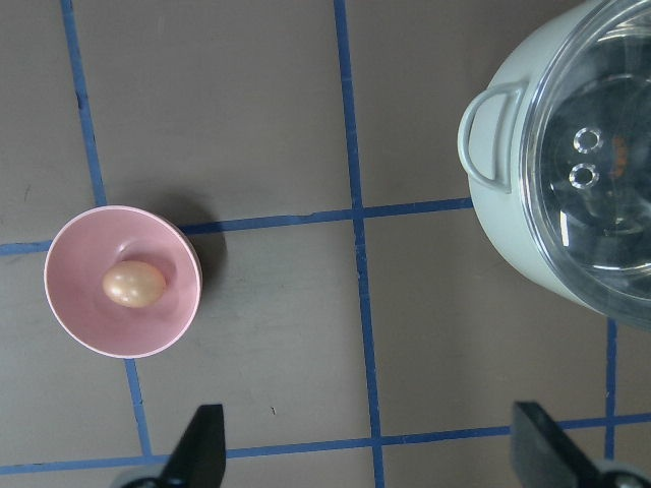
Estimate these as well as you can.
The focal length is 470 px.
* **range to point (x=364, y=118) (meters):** 0.428
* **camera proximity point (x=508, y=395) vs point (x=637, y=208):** point (x=637, y=208)
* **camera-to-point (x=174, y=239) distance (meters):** 0.426
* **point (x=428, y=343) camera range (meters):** 0.465
